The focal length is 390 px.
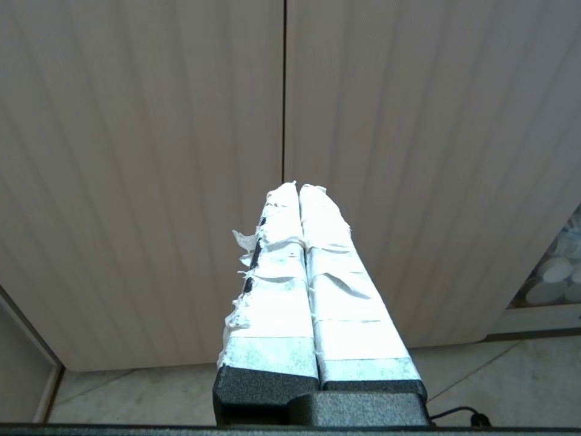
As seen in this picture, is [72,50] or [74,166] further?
[74,166]

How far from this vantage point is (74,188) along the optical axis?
0.45 m

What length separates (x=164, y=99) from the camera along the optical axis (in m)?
0.39

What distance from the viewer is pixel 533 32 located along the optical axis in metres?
0.40

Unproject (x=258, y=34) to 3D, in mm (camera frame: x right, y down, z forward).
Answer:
(-29, -166, 361)

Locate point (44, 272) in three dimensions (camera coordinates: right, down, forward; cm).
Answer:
(-35.7, 7.9, 55.0)

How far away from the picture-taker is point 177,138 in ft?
1.39

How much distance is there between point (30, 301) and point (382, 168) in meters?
0.57

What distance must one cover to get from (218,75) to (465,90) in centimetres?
25.6

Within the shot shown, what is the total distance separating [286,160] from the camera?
462 millimetres

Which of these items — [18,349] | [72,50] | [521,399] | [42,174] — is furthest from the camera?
[521,399]

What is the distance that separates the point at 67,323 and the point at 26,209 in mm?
265

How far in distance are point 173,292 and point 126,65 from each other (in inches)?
14.22

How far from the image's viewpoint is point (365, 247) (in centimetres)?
58.8

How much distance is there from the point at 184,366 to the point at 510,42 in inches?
30.69

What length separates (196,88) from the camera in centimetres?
38.8

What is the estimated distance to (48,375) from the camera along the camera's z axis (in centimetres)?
77.1

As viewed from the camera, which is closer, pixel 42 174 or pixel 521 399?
pixel 42 174

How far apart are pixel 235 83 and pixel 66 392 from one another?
2.444 ft

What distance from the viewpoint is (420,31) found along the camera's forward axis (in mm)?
380

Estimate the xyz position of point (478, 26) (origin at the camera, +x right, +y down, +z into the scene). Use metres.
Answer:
(0.175, -0.179, 0.384)

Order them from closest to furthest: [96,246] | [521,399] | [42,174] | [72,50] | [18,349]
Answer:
[72,50] → [42,174] → [96,246] → [18,349] → [521,399]

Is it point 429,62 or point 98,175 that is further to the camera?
point 98,175
